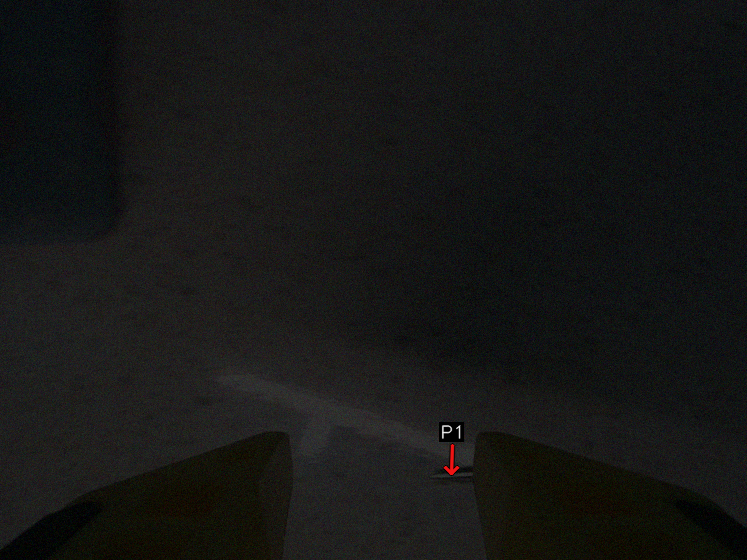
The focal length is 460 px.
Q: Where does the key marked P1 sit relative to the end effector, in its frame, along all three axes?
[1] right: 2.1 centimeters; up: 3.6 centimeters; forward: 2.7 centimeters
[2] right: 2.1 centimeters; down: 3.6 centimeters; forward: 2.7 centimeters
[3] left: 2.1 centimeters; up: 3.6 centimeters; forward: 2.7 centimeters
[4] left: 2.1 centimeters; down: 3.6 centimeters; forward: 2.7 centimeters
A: 2
